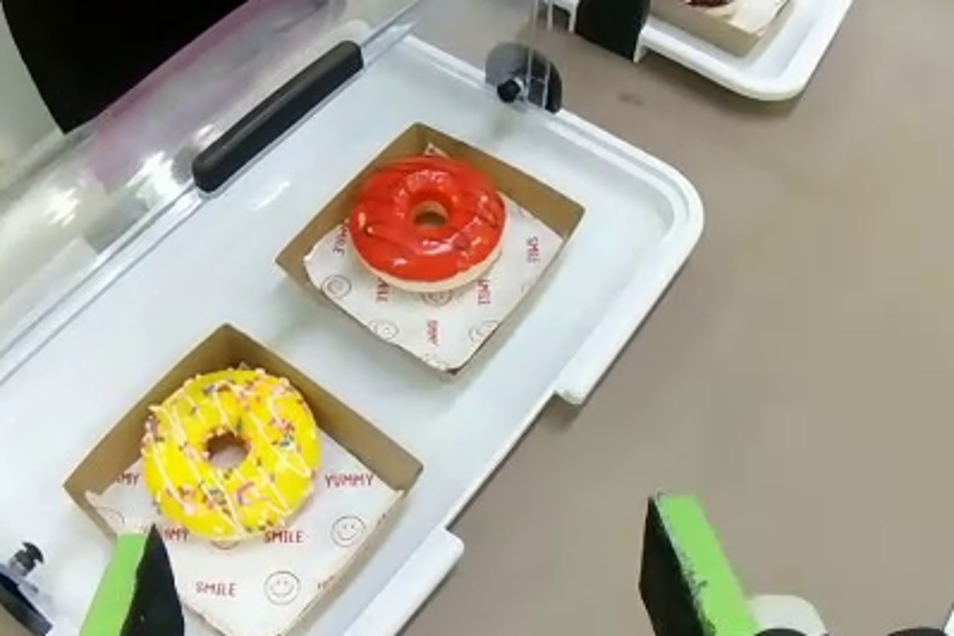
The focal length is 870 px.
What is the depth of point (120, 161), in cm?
34.9
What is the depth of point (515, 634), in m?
0.41
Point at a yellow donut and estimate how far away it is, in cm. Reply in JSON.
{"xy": [218, 500], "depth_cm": 41.6}
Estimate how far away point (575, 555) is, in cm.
42.9
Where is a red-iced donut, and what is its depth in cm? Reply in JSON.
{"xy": [429, 218], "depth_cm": 53.3}
